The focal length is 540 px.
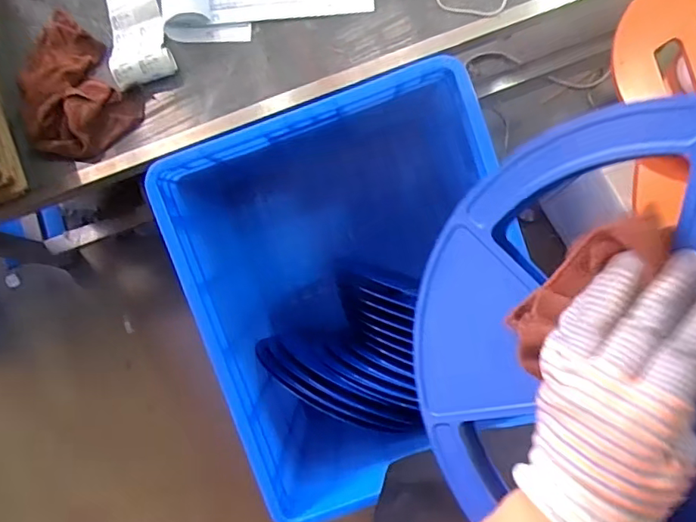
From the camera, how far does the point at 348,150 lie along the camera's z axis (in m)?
1.114

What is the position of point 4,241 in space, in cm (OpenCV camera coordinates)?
(-69.9, -3.9, 109.3)

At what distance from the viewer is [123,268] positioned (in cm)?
125.6

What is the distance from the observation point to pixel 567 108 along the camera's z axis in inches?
48.61

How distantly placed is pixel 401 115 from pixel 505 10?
0.332 m

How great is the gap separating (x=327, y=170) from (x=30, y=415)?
0.848 m

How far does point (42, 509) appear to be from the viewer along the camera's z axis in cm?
118.6

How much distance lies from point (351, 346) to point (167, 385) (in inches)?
23.57

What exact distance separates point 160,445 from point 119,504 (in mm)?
153

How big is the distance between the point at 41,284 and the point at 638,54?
1.217 m

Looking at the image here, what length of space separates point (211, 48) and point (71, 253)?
2.086 feet

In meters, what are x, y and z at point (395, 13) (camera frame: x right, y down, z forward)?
(0.072, -0.379, 0.825)

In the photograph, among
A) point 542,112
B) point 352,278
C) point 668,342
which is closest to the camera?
point 668,342

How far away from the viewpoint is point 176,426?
1.331m

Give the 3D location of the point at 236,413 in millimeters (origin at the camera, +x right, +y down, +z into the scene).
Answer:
(-163, 222, 786)

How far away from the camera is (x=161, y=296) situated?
1303 mm

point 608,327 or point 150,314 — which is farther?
point 150,314

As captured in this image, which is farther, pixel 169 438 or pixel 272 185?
pixel 169 438

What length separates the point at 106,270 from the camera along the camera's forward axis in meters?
1.249

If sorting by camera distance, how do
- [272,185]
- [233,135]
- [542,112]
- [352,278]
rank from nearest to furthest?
[233,135]
[352,278]
[272,185]
[542,112]

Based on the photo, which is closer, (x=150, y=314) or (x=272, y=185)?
(x=272, y=185)

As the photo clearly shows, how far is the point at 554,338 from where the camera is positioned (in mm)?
307

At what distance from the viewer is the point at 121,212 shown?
46.79 inches
